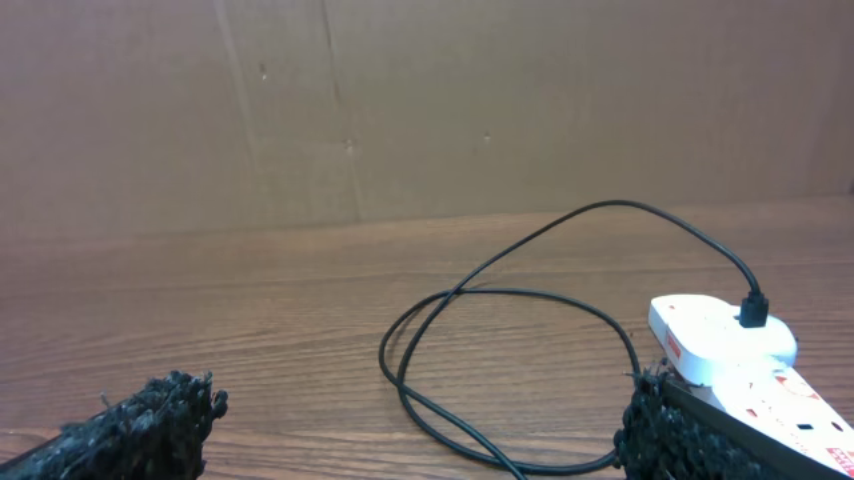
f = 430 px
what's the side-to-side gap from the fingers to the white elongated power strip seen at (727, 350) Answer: Right 19.1 centimetres
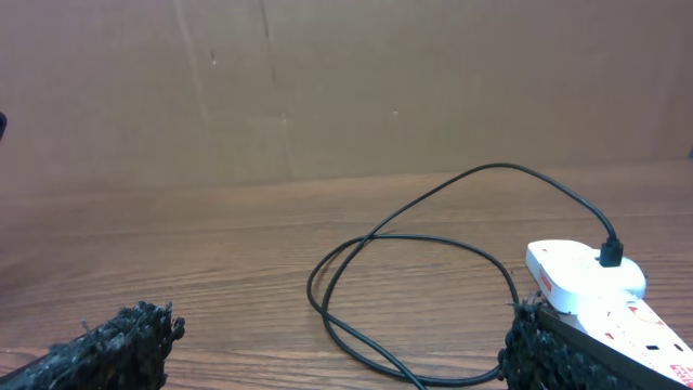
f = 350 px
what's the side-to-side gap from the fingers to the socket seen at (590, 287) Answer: Right 19.0 centimetres
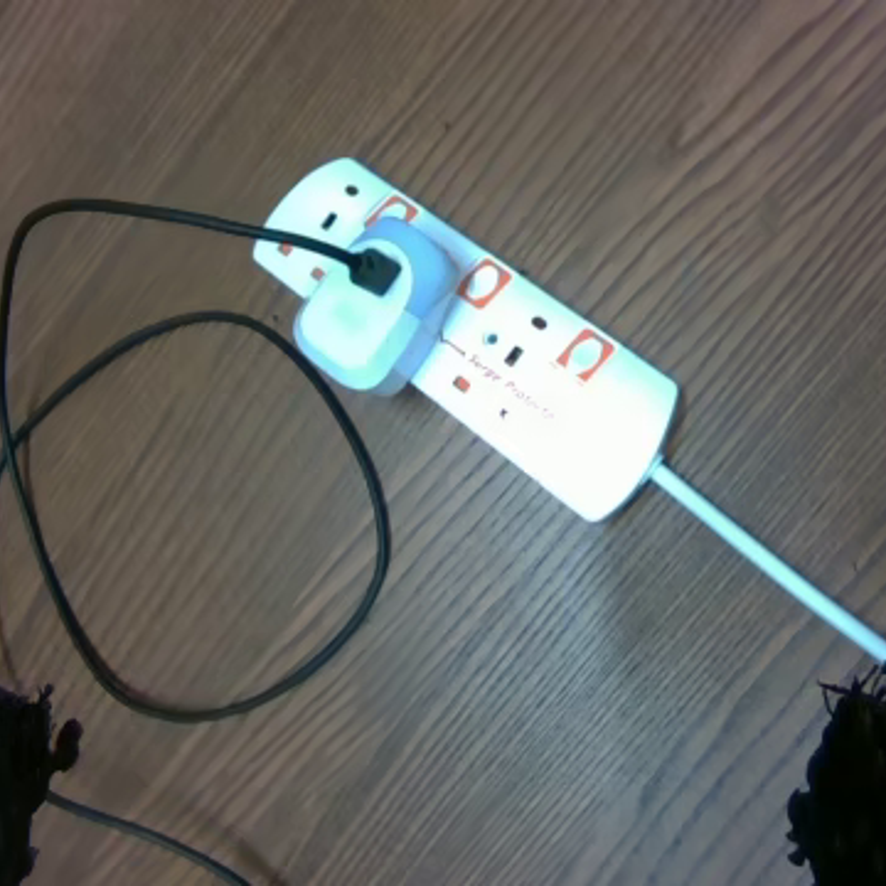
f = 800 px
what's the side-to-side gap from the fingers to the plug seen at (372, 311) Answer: Left 2.7 centimetres
